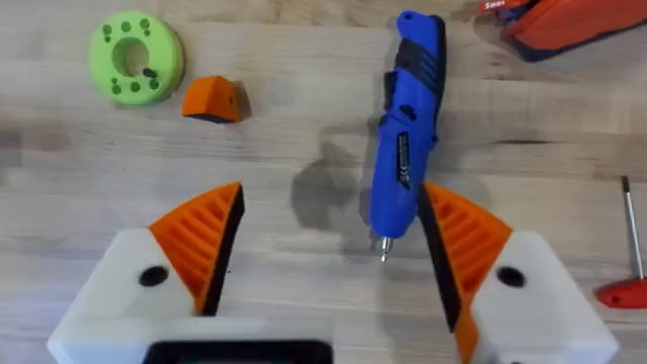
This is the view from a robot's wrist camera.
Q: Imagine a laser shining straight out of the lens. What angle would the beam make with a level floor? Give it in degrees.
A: 83
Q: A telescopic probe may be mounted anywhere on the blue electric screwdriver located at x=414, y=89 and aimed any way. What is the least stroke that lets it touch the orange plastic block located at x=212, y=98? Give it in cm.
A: 13.0
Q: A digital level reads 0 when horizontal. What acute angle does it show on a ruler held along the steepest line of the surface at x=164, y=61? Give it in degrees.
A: 2
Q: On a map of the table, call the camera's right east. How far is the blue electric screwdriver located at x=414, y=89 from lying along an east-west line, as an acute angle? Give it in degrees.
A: 83
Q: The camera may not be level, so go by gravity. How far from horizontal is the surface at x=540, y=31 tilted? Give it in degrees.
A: 76
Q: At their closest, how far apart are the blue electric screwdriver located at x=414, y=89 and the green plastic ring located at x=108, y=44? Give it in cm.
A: 19.5
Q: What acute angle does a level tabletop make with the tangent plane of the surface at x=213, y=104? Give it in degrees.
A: 86
